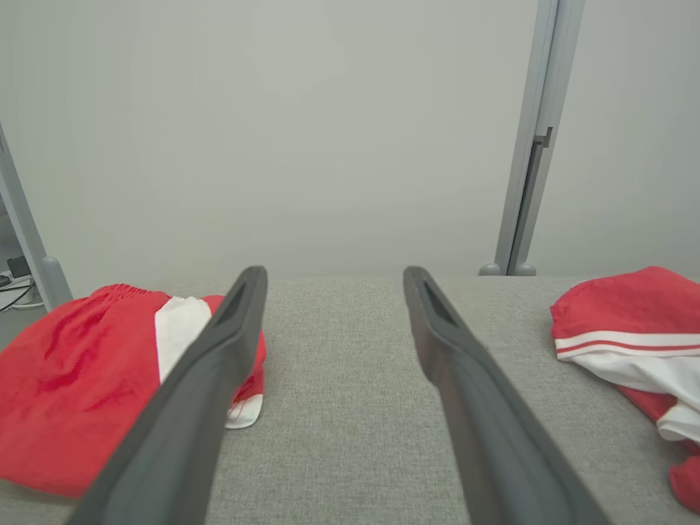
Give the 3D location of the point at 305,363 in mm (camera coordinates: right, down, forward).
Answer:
(-35, 81, 286)

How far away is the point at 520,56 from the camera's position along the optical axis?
548 millimetres

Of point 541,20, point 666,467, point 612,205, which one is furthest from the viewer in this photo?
point 612,205

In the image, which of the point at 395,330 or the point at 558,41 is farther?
the point at 558,41

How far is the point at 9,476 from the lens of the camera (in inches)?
6.99

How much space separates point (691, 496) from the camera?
176 millimetres

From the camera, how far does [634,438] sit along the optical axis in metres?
0.218

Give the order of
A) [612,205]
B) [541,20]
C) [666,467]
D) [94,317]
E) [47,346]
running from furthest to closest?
1. [612,205]
2. [541,20]
3. [94,317]
4. [47,346]
5. [666,467]

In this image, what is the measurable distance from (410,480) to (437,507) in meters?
0.019

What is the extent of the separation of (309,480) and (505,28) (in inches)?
25.36

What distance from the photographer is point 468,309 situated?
357mm

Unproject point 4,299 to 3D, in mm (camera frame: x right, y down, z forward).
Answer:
(-1017, 110, 1002)

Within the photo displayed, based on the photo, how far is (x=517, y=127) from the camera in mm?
596

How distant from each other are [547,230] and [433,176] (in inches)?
9.76

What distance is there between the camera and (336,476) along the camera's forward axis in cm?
20.4

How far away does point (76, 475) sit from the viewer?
0.594 ft

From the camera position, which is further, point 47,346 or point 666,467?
point 47,346

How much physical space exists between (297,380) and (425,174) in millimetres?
477

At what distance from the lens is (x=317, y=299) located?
379mm

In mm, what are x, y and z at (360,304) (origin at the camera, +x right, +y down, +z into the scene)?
(11, 43, 368)

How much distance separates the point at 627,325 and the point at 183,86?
0.686m

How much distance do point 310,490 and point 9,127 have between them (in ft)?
2.798

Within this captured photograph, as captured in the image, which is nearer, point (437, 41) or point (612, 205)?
point (437, 41)
